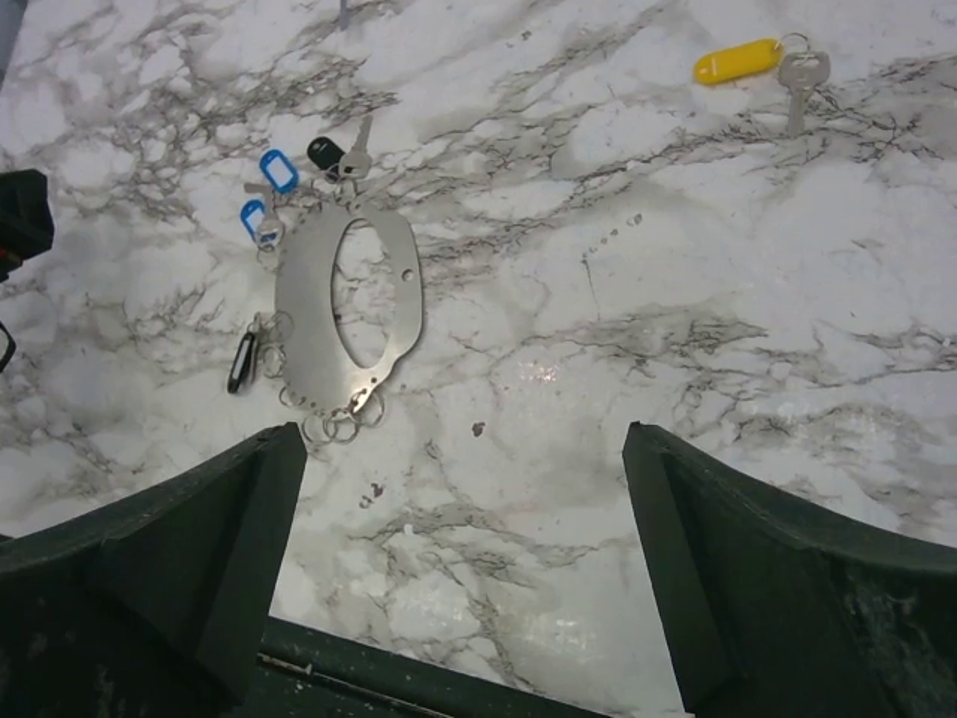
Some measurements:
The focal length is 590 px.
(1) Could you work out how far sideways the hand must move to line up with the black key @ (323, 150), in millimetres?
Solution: left: 116 millimetres
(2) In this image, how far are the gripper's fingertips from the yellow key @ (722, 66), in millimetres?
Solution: approximately 316 millimetres
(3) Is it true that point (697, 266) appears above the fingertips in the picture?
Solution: yes
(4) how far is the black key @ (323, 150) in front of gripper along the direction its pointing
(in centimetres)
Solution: approximately 33.8 centimetres
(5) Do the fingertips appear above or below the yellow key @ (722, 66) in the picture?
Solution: below
